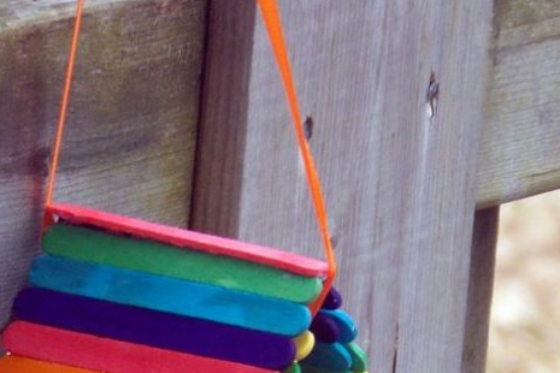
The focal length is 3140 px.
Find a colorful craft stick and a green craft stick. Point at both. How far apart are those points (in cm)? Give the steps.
Colorful craft stick: pixel (146, 362), depth ≈ 99.1 cm
Green craft stick: pixel (177, 264), depth ≈ 99.0 cm
Gap across the image ≈ 3.3 cm
Depth gap = 99.1 − 99.0 = 0.1 cm
Distance = √(gap across the image² + depth gap²) = √(3.3² + 0.1²) = 3.3 cm
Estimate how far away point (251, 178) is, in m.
1.140
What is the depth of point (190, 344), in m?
0.988
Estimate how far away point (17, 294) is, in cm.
103.6
